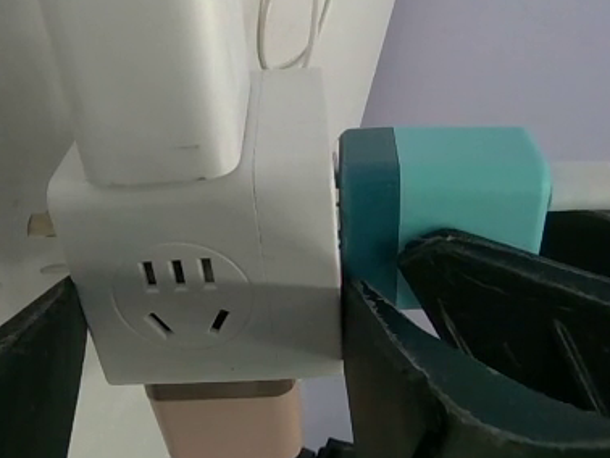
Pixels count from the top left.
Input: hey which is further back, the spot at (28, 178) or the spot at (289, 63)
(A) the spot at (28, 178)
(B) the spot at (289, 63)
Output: B
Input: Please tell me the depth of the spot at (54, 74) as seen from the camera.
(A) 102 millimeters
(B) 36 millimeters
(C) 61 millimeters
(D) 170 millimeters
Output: D
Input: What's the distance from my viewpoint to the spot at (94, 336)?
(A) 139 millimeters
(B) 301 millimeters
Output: A
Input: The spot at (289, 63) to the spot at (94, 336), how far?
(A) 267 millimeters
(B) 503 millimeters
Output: A
